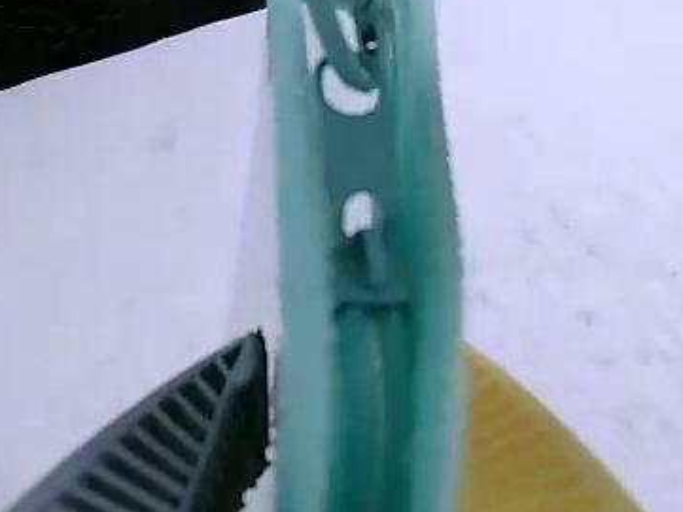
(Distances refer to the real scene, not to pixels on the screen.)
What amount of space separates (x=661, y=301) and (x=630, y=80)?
169 millimetres

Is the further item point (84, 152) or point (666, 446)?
point (84, 152)

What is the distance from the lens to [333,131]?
4.46 inches

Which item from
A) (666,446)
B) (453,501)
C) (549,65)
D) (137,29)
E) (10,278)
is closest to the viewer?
(453,501)

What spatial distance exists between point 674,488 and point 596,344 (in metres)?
0.064

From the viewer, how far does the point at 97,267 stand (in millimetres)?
390

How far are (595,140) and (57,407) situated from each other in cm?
29.0

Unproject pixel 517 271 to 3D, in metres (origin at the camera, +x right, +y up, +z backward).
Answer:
(0.077, -0.006, -0.380)

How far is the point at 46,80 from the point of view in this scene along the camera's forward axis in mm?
502

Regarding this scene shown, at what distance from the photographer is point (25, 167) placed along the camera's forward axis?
1.455 feet

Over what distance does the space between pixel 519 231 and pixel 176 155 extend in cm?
18.1

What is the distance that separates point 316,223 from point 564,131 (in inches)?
14.31

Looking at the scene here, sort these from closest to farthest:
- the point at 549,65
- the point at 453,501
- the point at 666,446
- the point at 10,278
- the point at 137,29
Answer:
1. the point at 453,501
2. the point at 666,446
3. the point at 10,278
4. the point at 549,65
5. the point at 137,29

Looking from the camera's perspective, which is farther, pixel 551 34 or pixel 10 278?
pixel 551 34

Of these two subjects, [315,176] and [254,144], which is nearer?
[315,176]

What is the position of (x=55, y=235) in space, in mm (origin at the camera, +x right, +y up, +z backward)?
(-136, 10, -406)

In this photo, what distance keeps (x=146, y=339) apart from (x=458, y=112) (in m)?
0.213

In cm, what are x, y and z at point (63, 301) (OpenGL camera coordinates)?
(-12.2, -2.0, -37.5)

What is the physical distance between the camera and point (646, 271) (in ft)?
1.243

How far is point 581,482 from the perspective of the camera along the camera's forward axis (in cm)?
10.4

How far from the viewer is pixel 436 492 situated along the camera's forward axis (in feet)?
0.341

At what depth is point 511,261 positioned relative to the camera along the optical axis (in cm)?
38.5

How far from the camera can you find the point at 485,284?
37.5cm
